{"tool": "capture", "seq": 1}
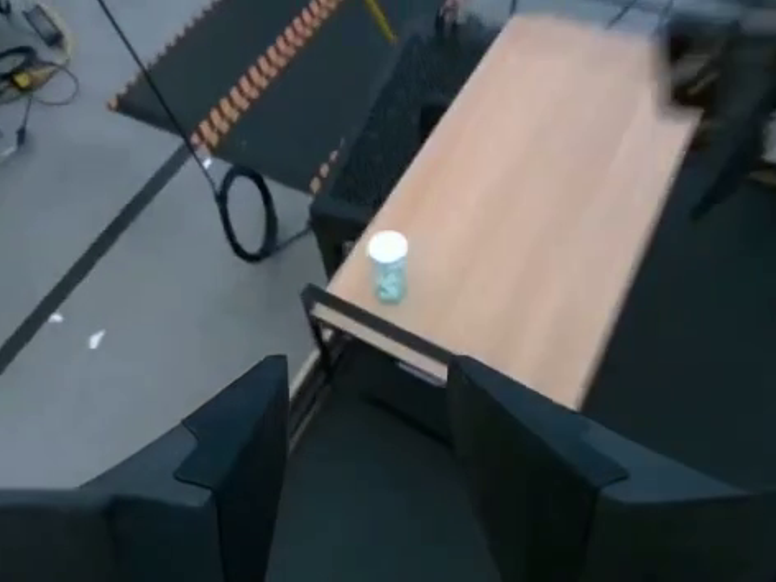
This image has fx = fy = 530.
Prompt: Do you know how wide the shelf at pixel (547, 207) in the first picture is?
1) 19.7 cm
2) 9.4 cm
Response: 1

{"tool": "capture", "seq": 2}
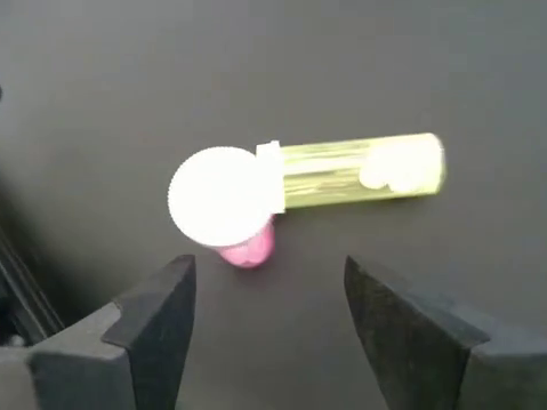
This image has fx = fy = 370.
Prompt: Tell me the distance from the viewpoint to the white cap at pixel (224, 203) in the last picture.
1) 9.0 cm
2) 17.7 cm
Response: 1

